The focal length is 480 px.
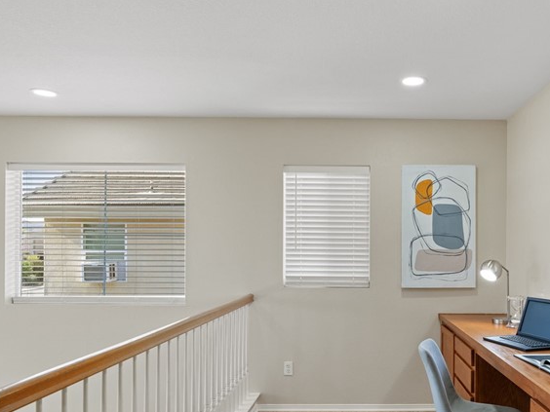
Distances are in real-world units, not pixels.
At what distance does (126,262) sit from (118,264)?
0.07 m

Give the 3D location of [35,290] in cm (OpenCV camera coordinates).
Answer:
(-195, 74, 437)

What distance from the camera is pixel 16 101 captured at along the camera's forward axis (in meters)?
4.02

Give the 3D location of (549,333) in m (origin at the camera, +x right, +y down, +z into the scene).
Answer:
(1.52, 0.70, 2.37)

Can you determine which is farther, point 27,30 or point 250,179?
point 250,179

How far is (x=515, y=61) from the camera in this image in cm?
268

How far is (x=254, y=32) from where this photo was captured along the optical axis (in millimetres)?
2583

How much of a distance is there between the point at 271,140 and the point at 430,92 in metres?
1.41

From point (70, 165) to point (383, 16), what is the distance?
3.04 m

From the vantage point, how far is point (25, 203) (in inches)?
176

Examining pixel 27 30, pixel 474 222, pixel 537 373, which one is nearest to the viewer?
pixel 537 373

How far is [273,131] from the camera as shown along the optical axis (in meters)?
4.12

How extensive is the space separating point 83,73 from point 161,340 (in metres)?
1.90

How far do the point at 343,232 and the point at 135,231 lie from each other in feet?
5.74

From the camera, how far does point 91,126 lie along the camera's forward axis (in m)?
4.34

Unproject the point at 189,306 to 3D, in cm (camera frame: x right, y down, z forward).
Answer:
(-68, 85, 408)

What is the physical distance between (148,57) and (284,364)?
2.44 metres

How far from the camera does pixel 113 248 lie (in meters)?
4.31

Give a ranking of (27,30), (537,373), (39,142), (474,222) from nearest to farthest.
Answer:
1. (537,373)
2. (27,30)
3. (474,222)
4. (39,142)

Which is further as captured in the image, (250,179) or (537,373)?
(250,179)

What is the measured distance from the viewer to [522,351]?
2253 mm

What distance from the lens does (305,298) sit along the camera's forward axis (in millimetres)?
3925
